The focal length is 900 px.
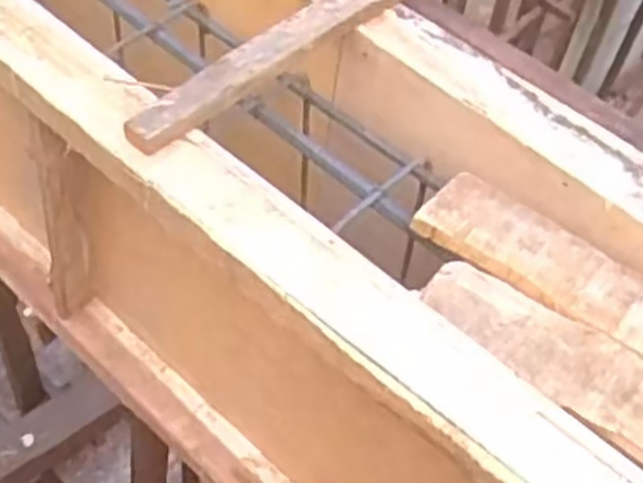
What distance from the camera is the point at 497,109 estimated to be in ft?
2.565

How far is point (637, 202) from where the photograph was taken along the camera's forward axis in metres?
0.727

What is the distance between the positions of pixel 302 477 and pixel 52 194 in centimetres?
38.1

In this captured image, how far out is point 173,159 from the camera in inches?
28.25

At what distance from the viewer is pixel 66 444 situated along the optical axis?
1.929 m

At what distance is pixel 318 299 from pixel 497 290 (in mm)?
146

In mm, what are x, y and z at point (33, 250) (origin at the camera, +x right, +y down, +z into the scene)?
(-346, 11, 1074)

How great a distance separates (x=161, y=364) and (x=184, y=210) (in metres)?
0.359

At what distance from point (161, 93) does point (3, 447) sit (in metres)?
1.364

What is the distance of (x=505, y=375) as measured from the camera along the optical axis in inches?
24.78

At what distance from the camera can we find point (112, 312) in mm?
1016

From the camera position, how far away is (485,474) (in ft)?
1.920

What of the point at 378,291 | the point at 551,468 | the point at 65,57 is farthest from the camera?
the point at 65,57

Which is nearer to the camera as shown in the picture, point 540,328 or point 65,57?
point 540,328

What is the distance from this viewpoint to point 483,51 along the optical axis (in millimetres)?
833

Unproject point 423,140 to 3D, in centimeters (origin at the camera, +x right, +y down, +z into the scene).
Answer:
(9.3, -9.1, 83.1)

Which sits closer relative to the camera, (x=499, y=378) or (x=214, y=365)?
(x=499, y=378)

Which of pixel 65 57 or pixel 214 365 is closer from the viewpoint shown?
pixel 65 57

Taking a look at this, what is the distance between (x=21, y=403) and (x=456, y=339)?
166.6 cm

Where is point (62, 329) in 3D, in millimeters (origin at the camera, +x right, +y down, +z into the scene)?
(-301, 102, 1033)

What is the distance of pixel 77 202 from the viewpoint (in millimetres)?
915

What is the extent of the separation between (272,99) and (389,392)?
38.6cm

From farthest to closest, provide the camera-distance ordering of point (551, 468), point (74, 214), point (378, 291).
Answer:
point (74, 214) > point (378, 291) > point (551, 468)
